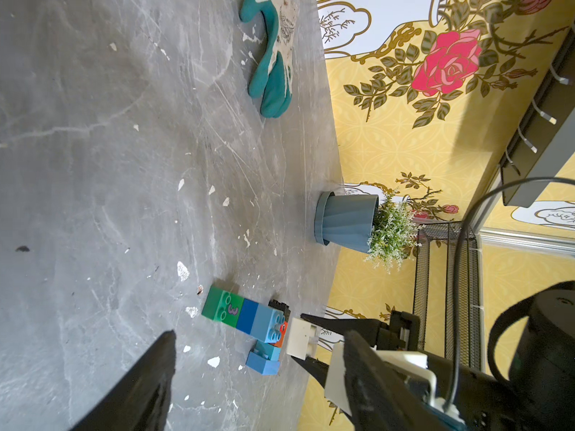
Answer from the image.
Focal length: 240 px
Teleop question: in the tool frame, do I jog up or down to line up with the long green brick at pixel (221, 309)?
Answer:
Down
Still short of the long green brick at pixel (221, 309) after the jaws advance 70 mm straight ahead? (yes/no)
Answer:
Yes
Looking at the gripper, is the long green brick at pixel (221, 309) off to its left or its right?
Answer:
Left
